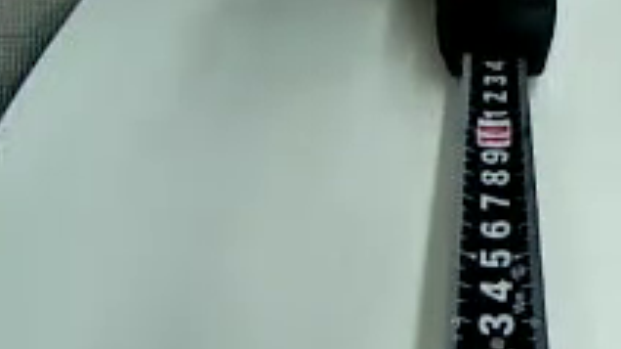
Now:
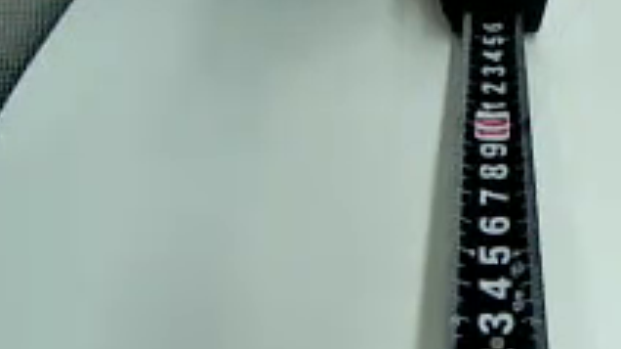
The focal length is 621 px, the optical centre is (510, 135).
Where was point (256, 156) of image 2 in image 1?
[247, 202]
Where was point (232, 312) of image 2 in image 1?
out of view
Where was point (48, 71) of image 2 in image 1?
[36, 101]
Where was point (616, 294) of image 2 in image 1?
out of view
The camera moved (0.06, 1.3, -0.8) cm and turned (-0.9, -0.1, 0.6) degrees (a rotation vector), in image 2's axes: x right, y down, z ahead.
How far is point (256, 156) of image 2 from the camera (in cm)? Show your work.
Same point in image 1: (247, 202)
Lens distortion: too large to triangulate
Depth by eye ~ 20.5 cm
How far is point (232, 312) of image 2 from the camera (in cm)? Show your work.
Same point in image 1: out of view, so can't triangulate
Depth by eye ~ 16.5 cm
